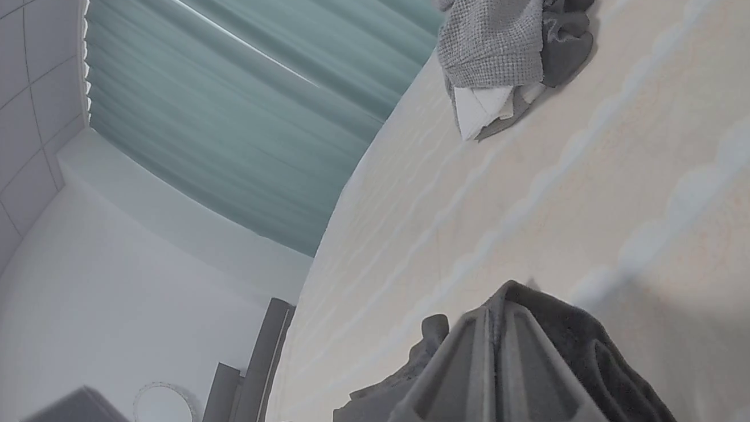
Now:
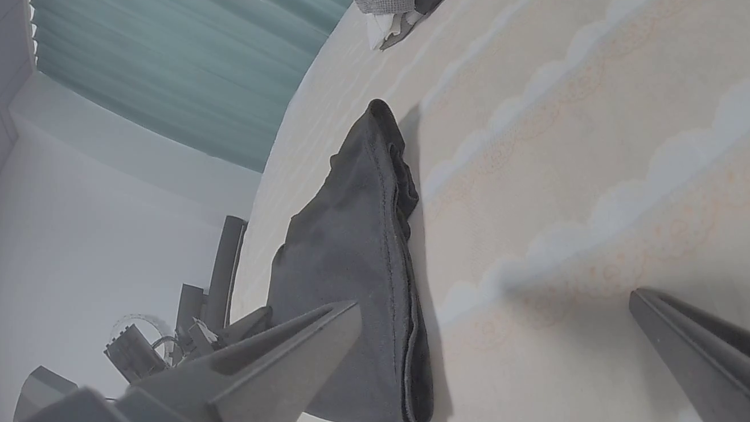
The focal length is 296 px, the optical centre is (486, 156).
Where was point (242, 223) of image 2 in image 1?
[288, 307]
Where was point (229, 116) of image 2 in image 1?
[281, 198]
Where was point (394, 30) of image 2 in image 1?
[505, 112]
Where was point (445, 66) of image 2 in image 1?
[669, 178]
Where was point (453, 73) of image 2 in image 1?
[703, 193]
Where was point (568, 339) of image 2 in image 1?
out of view
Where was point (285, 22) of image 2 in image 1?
[338, 107]
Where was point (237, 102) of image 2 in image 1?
[289, 185]
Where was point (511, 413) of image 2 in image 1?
out of view
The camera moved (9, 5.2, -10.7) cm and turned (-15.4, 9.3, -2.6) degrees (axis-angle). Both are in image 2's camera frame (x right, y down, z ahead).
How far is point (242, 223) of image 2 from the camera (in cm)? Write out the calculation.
In image 1: (288, 307)
Lens distortion: too large to triangulate
Depth ≈ 202.5 cm
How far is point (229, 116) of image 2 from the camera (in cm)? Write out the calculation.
In image 1: (281, 198)
Lens distortion: too large to triangulate
Depth ≈ 178.6 cm
